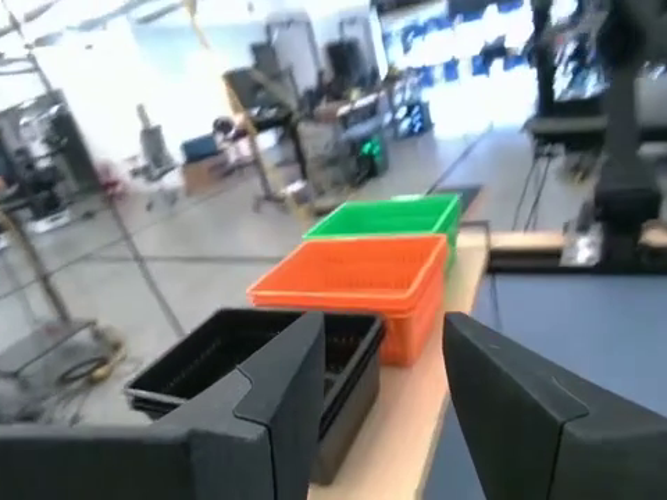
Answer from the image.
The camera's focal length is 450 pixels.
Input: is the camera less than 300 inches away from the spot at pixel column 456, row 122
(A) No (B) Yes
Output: (B) Yes
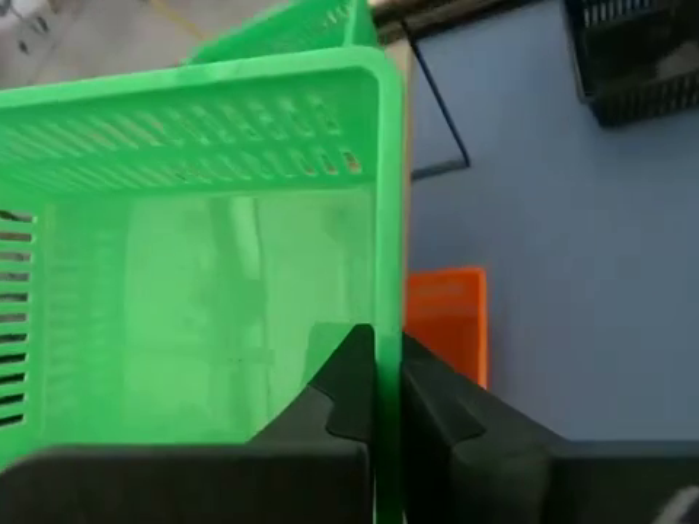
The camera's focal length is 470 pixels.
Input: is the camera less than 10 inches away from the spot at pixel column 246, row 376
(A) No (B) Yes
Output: (B) Yes
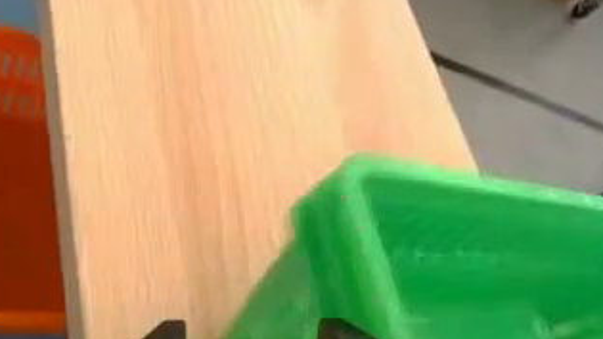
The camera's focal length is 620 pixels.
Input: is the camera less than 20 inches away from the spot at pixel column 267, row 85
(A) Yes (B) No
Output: (A) Yes
